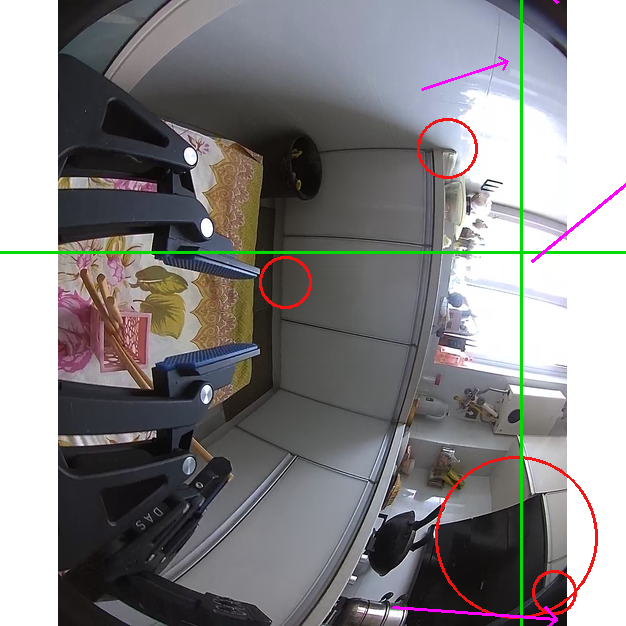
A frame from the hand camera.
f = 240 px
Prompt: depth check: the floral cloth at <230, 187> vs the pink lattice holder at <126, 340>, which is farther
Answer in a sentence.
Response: Of the pair the floral cloth at <230, 187> and the pink lattice holder at <126, 340>, the one farther out is the floral cloth.

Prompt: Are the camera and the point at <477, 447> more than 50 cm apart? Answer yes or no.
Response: yes

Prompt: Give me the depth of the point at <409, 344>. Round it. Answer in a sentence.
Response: The point at <409, 344> is at a depth of 93 cm.

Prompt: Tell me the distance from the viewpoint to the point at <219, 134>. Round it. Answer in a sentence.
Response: The point at <219, 134> sits 67 cm from the camera.

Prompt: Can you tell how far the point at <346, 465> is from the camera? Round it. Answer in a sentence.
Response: The camera sees the point at <346, 465> at a depth of 78 cm.

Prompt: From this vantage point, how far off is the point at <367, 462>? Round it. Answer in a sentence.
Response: The depth at the point at <367, 462> is 80 cm.

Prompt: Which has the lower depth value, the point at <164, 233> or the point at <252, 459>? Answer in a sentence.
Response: Between the point at <164, 233> and the point at <252, 459>, the one that comes first in depth is the point at <164, 233>.

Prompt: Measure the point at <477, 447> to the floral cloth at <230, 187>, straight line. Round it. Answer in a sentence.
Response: The floral cloth at <230, 187> lies at a distance from the point at <477, 447> of about 176 cm.

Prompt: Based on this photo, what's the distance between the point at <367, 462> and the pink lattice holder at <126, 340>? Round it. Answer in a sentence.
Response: The vector from the point at <367, 462> to the pink lattice holder at <126, 340> has a length of 90 cm.

